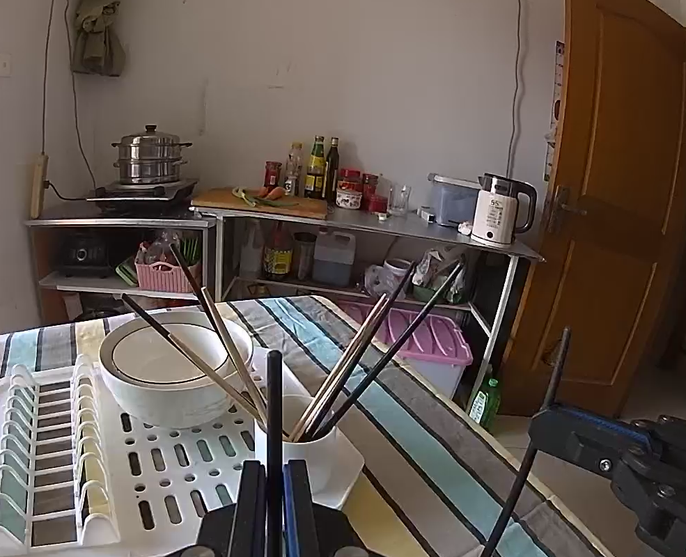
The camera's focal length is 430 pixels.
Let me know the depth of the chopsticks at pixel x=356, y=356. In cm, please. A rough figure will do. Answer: I'd estimate 36 cm.
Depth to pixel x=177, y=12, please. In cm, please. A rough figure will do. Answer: 147 cm, roughly.
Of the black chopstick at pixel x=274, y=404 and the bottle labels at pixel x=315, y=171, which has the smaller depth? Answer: The black chopstick is nearer.
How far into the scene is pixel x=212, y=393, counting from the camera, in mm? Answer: Looks like 348 mm.
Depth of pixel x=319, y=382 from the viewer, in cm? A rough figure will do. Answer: Maybe 51 cm.
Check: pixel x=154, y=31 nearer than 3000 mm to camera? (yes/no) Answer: Yes.
